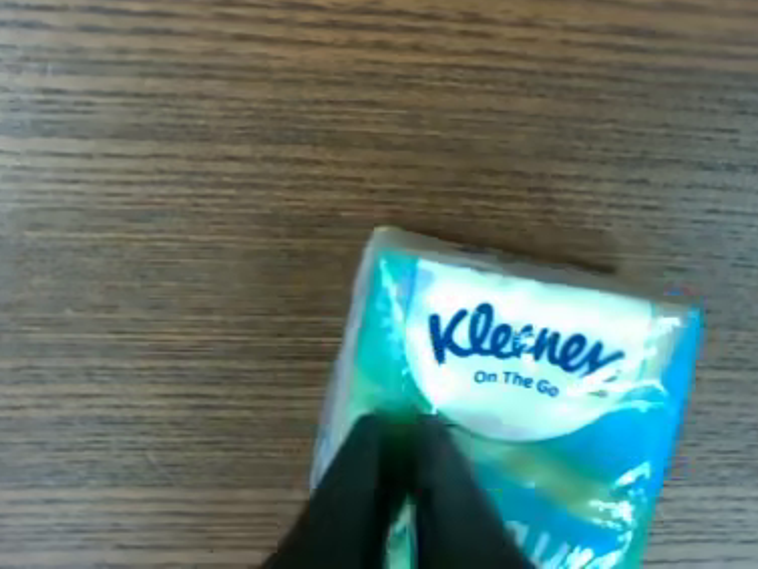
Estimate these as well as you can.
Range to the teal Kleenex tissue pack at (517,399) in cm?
9.4 centimeters
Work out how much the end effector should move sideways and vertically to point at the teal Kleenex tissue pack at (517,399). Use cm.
right 1.7 centimeters; up 0.7 centimeters
